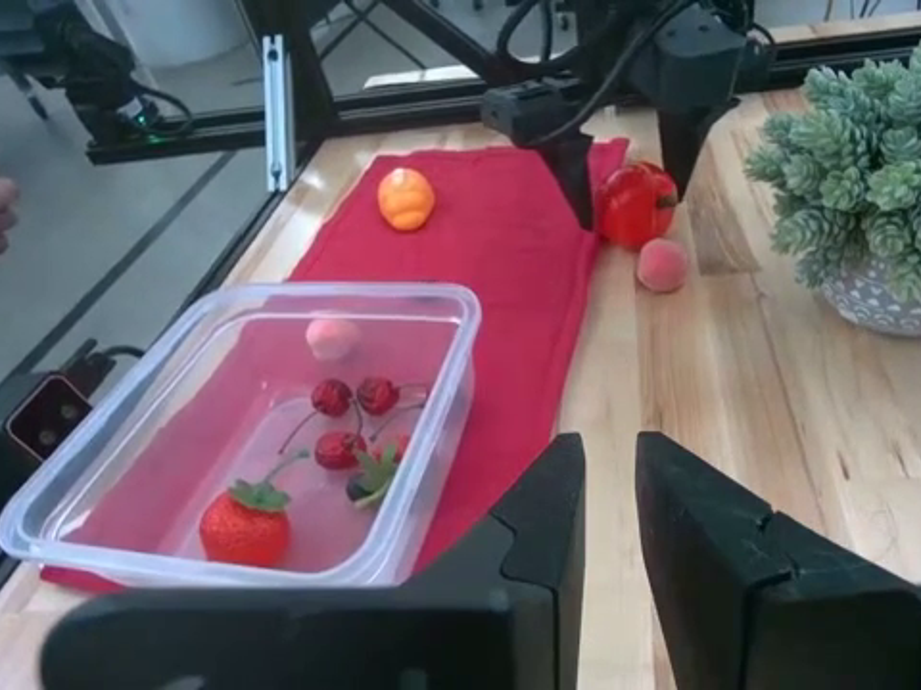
### Is the tupperware at [196, 420] beyond where the jaws end up after a 30 centimeters advance along their pointing direction?
no

### How far does the TCP still need to travel forward to reach the level of the red cloth at [503, 242]? Give it in cm.
That'd be 36.8 centimeters.

### How far to go forward till I'm level with the big red tomato at [639, 188]? Give it in cm.
I'd say 33.6 centimeters.

### Is the big red tomato at [639, 188] left or right of the robot hand?
Pretty sure it's right.

### As viewed from the wrist camera, by how much is the big red tomato at [639, 188] above or below the gripper's line? Give it in cm.
Shift 0.8 centimeters up to line up.

### How much do the fingers need to go left or right to get in line with the red cloth at [503, 242]? Give it in cm.
I'd say 4.6 centimeters left.

### Side of the tupperware at [196, 420] with respect to the end effector: left or right?
For the tupperware at [196, 420], it's left.

